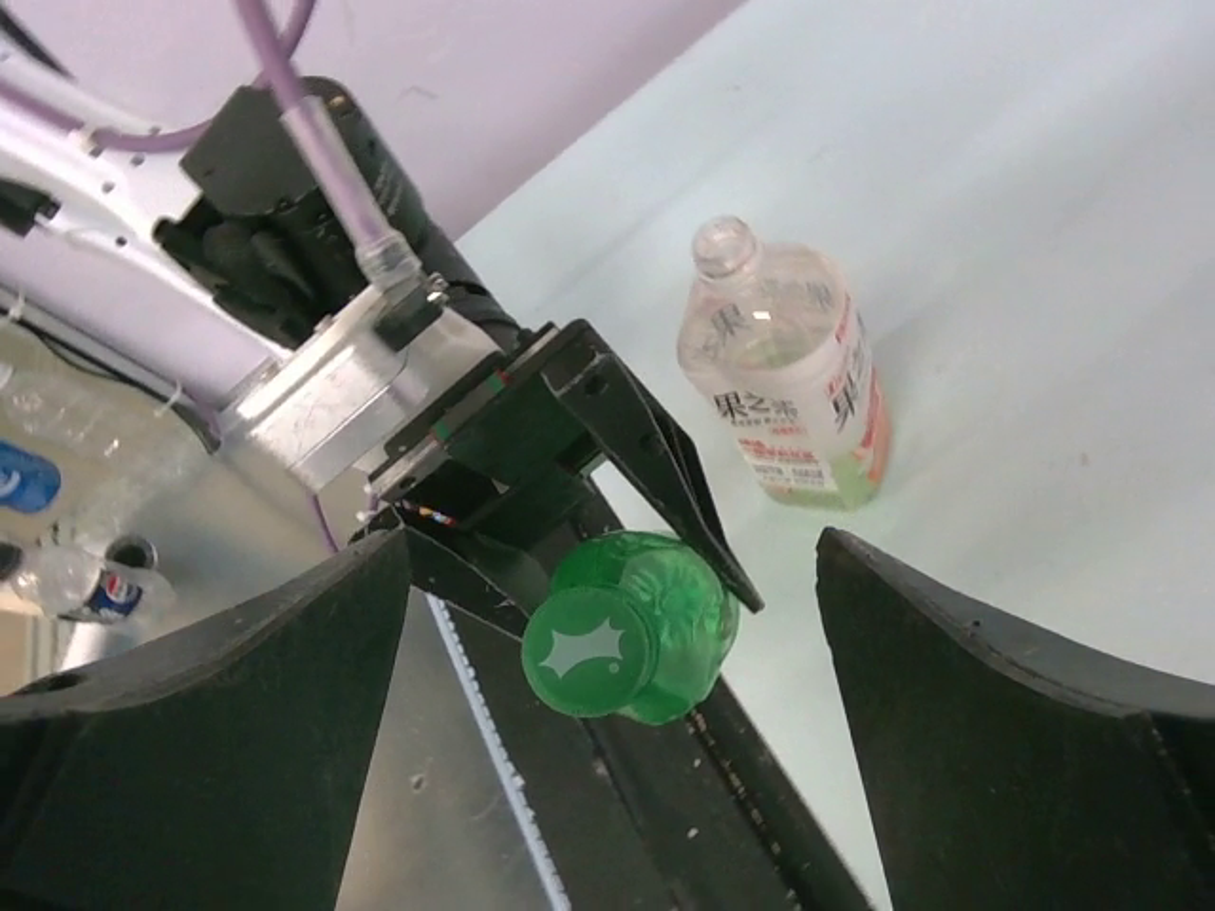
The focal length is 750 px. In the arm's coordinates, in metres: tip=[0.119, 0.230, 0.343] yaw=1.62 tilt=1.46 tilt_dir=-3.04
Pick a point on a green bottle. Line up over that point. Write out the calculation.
Green bottle: pixel (631, 636)
Spot straight below the gripper: (868, 783)
Gap right in the image ≈ -0.006 m
Gap up in the image ≈ -0.010 m (measured parallel to the ground, though from here the point appears above the landing spot)
Image right, in the arm's axes = (cos(yaw), sin(yaw)) = (cos(1.62), sin(1.62)) = (-0.049, 0.999)
Image up, in the arm's axes = (-sin(yaw), cos(yaw)) = (-0.999, -0.049)
Move = gap right * image right + gap up * image up = -0.006 * (-0.049, 0.999) + (-0.010) * (-0.999, -0.049) = (0.010, -0.006) m
New position = tip + move = (0.119, 0.230) + (0.010, -0.006) = (0.129, 0.224) m
Length of the move = sqrt(0.010^2 + (-0.006)^2) = 0.012 m
Lined up to begin with (within 0.02 m)? 0.012 < 0.02, so yes
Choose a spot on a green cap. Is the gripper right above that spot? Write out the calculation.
Green cap: pixel (589, 644)
Spot straight below the gripper: (868, 783)
Gap right in the image ≈ -0.016 m
Gap up in the image ≈ -0.012 m (measured parallel to the ground, though from here the point appears above the landing spot)
Image right, in the arm's axes = (cos(yaw), sin(yaw)) = (cos(1.62), sin(1.62)) = (-0.049, 0.999)
Image up, in the arm's axes = (-sin(yaw), cos(yaw)) = (-0.999, -0.049)
Move = gap right * image right + gap up * image up = -0.016 * (-0.049, 0.999) + (-0.012) * (-0.999, -0.049) = (0.013, -0.015) m
New position = tip + move = (0.119, 0.230) + (0.013, -0.015) = (0.132, 0.215) m
Length of the move = sqrt(0.013^2 + (-0.015)^2) = 0.01985 m
Lined up (within 0.02 m)? 0.01985 < 0.02, so yes
